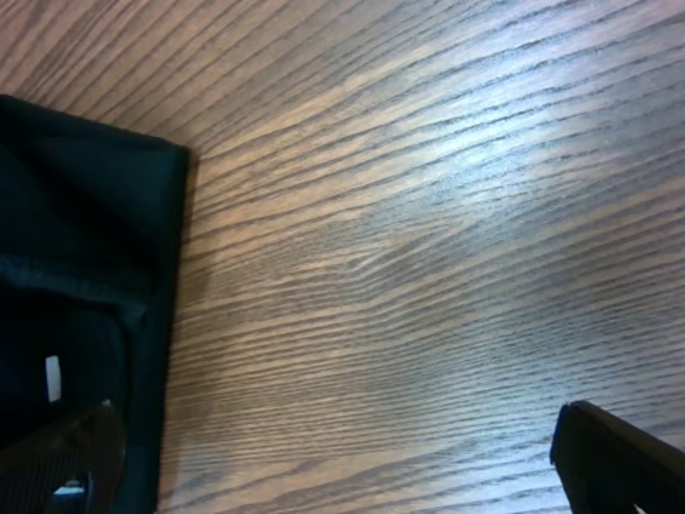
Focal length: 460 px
1. If the robot kept only the right half of the image, would the part of the black cloth at (36, 193) still be visible? Format: JSON
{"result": "no"}
2. If I push the small white label at (54, 369) from its left side, will it move toward the centre or away from the centre of the photo? Format: JSON
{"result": "toward the centre"}
